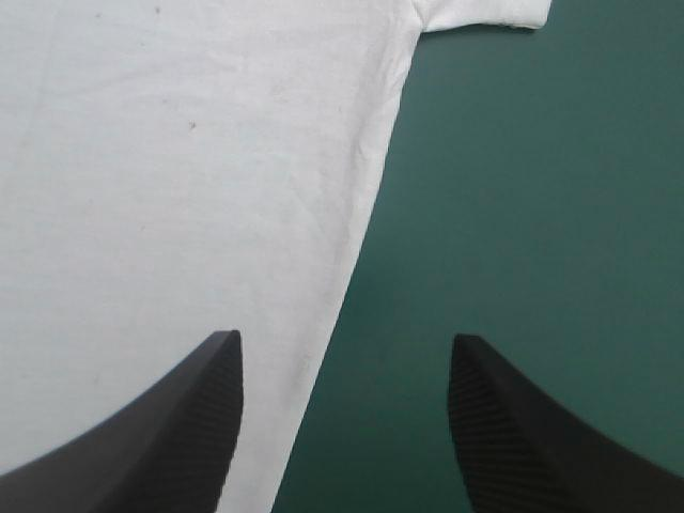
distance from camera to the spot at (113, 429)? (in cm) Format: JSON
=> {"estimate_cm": 7.9}
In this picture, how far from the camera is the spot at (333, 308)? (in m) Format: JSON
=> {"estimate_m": 0.248}
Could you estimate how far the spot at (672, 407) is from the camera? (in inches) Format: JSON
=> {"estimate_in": 10.4}
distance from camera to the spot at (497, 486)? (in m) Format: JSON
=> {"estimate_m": 0.091}
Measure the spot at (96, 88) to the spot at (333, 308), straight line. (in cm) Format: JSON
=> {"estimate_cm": 14.6}
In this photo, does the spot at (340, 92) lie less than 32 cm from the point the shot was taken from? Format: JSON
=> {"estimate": true}
